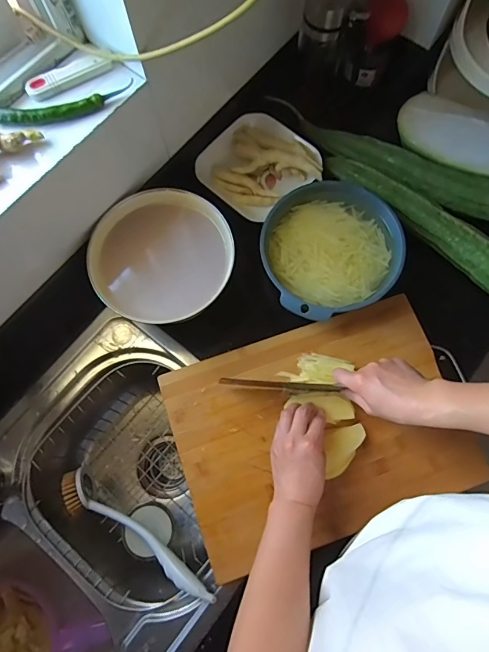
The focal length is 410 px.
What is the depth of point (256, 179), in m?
0.665
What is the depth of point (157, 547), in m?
0.567
